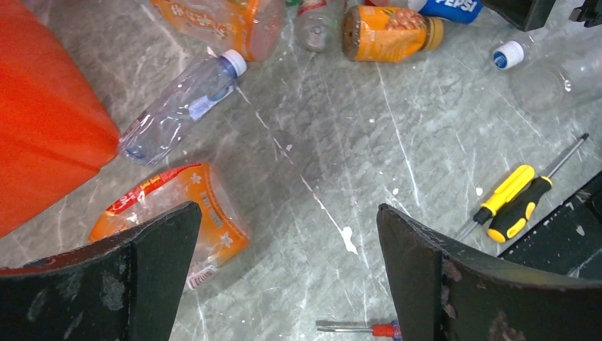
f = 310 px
Q1. Two boxes are each made to snugly fit one item, the bottle at x=204, y=84 or the white cap at x=508, y=53. Which box is made for the bottle at x=204, y=84, the smaller box or the bigger box?
A1. the bigger box

Q2. With the camera held level facing north, which way from centre lies the bottle at x=204, y=84, west or east?
A2. west

Q3. If you ran np.fliplr on the photo, which side would the bottle at x=204, y=84 appear on, left or right?
A3. right

Q4. If someone claimed the bottle at x=204, y=84 is larger than the white cap at x=508, y=53, would they be in error?
A4. no

